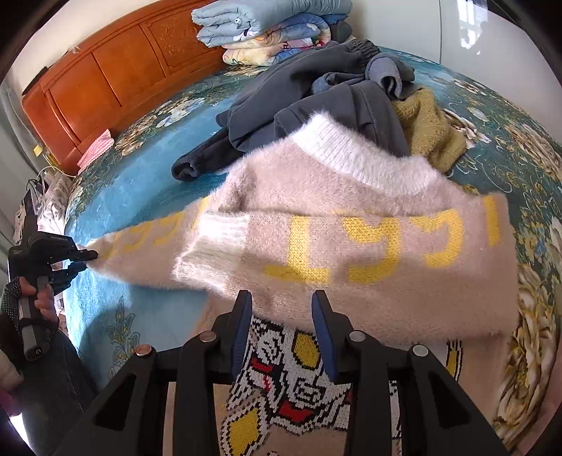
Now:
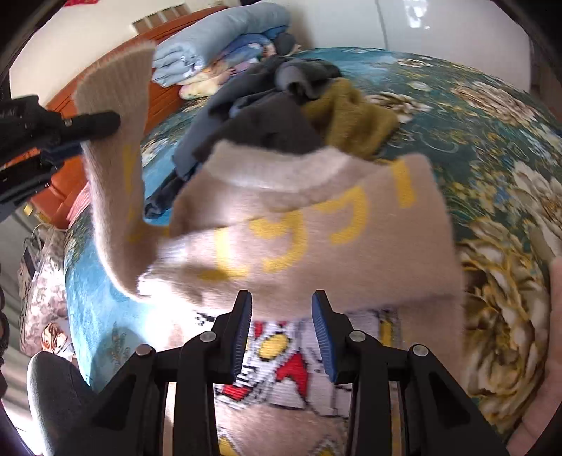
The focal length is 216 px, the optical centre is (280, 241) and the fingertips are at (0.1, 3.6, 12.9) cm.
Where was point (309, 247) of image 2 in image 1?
[402, 263]
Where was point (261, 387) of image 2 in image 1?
[328, 410]
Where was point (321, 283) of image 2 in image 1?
[406, 305]
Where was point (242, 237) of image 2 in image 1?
[330, 235]
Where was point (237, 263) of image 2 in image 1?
[318, 264]
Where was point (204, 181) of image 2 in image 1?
[287, 154]
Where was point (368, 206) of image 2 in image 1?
[463, 234]
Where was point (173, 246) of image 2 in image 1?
[227, 224]
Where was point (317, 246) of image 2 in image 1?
[410, 263]
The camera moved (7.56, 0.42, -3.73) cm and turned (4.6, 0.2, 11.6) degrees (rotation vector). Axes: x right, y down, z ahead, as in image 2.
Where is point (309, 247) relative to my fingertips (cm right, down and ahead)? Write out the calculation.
Same point in image 1: (402, 263)
Lens distortion: too large to triangulate
Depth ≈ 18.7 cm
Right of the camera = (x - centre x) · depth / focal length = (309 - 280) · 18.7 / 216 = 2.5 cm
Down from the camera = (y - centre y) · depth / focal length = (247 - 241) · 18.7 / 216 = 0.5 cm
Offset = (right, down, depth) - fingertips = (2.5, 0.5, 18.7) - (0.1, 3.6, 12.9) = (2.4, -3.1, 5.8) cm
Between the fingers? no
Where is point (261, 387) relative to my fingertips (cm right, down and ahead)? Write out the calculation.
Same point in image 1: (328, 410)
Lens distortion: too large to triangulate
Depth ≈ 14.9 cm
Right of the camera ≈ -1.6 cm
Down from the camera ≈ 12.1 cm
Offset = (right, down, depth) - fingertips = (-1.6, 12.1, 14.9) - (0.1, 3.6, 12.9) = (-1.7, 8.5, 2.0) cm
Between the fingers? no
